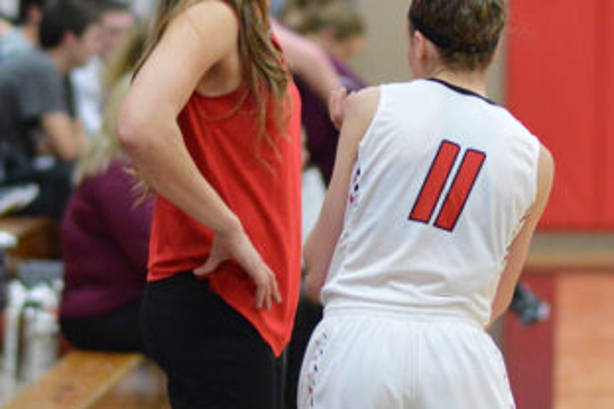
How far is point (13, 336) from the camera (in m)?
10.52
